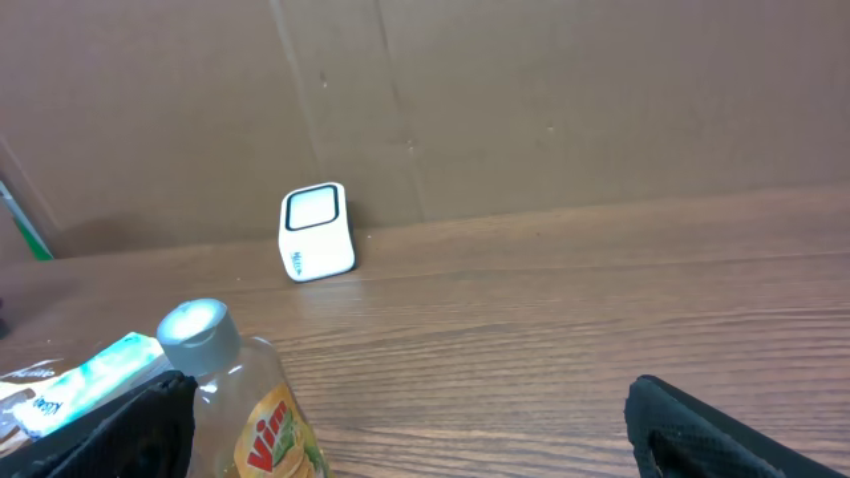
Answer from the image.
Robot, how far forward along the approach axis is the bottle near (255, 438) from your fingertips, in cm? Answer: 7.6 centimeters
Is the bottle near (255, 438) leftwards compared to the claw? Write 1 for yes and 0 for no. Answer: 1
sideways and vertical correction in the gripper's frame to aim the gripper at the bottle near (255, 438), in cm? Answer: left: 8.1 centimeters; down: 10.4 centimeters
